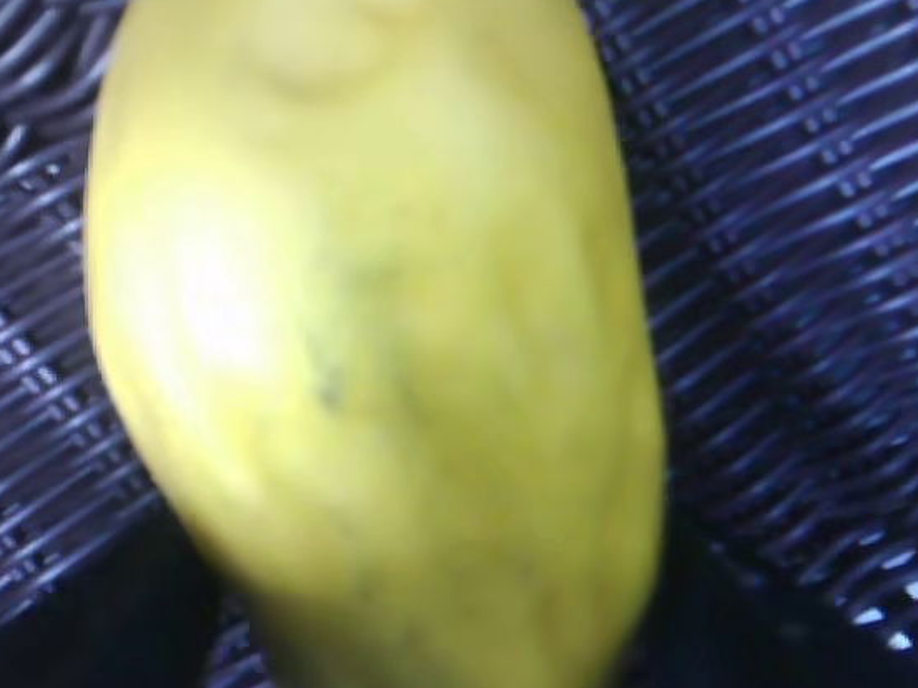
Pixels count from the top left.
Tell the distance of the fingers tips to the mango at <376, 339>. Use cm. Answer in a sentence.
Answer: The mango at <376, 339> sits 5.0 cm from the gripper's fingertips.
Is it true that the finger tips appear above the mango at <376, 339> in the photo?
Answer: No.
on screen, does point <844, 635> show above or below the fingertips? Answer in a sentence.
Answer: Point <844, 635> appears below the fingertips in the picture.
